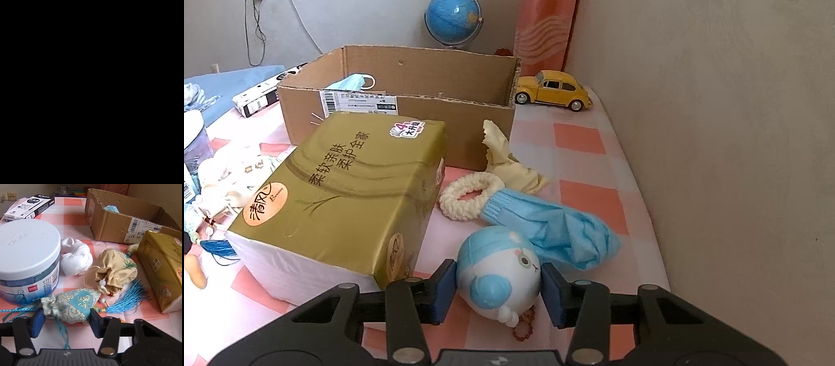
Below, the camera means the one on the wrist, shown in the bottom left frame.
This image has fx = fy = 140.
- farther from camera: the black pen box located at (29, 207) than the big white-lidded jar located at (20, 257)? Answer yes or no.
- Yes
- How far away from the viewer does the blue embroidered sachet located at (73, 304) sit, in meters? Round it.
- 0.13 meters
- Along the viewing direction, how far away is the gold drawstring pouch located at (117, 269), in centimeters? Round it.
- 20 centimeters
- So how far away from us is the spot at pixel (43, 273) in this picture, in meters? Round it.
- 0.13 meters
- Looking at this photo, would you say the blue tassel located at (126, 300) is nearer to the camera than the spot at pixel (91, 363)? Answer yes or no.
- No
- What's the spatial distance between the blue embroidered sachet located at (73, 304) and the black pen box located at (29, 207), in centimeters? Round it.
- 28 centimeters
